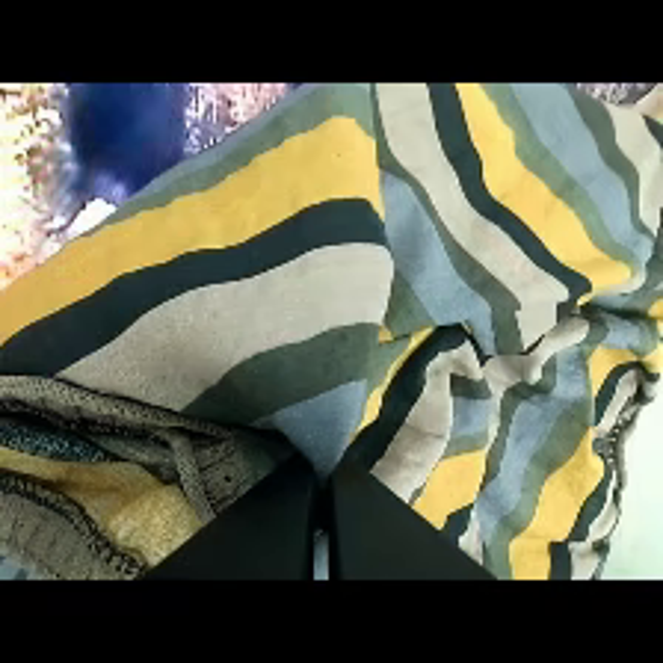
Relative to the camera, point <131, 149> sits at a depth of 23.9 cm.
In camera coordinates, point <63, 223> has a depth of 23.0 cm.
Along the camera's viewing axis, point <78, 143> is 22.8 cm out.
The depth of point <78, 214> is 23.2 cm.
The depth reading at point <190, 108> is 24.8 cm.
